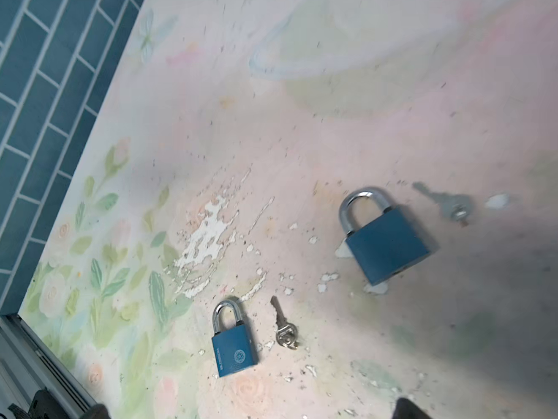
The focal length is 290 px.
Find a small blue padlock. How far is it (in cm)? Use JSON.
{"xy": [387, 247], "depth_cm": 20.9}
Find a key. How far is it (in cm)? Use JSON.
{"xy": [286, 329], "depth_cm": 24.8}
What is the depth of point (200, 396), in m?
0.275
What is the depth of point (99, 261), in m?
0.403
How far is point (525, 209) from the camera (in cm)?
18.9
